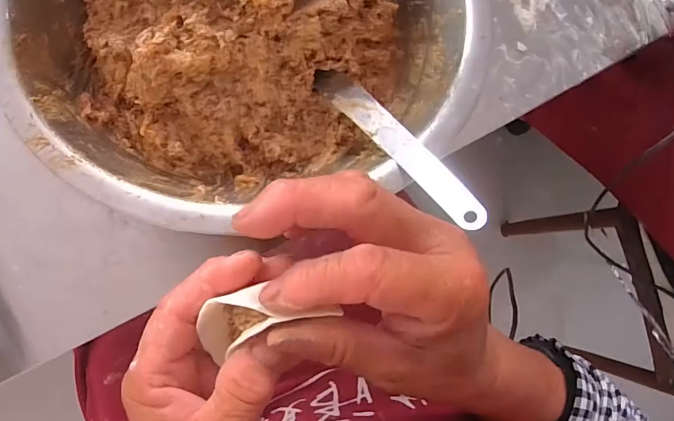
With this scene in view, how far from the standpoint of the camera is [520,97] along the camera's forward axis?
0.344 metres

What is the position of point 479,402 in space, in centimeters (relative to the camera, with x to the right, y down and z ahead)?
(7.1, 8.5, 20.0)

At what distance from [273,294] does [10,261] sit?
0.731ft

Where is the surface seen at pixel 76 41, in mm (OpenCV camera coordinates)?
(-163, -116, 260)

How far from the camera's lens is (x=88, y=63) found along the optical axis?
0.268 m

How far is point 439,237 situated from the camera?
17.5 centimetres

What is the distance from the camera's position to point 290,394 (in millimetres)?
302

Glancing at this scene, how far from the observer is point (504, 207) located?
0.959 metres

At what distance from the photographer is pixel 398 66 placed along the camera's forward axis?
301 millimetres

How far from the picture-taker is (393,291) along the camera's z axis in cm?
15.4

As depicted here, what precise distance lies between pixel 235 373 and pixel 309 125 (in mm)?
172

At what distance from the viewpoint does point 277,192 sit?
16.1 cm

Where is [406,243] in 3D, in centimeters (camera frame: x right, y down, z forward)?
(2.6, 1.2, 17.2)

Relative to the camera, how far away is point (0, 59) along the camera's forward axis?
0.194 m
